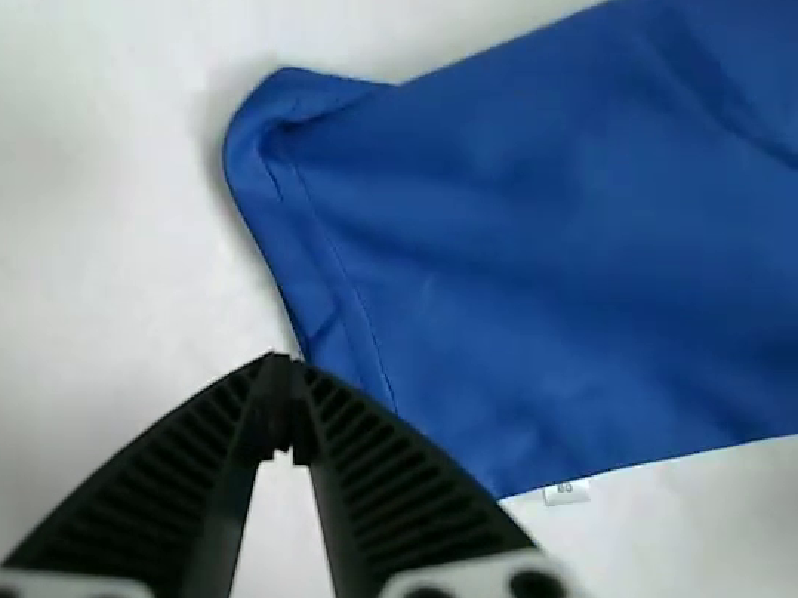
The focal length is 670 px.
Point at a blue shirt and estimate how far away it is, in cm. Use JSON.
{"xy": [548, 267], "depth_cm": 20.5}
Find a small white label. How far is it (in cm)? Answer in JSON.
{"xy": [564, 489], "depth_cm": 22.6}
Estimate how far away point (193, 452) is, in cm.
10.3
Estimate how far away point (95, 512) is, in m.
0.090
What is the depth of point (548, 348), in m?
0.213
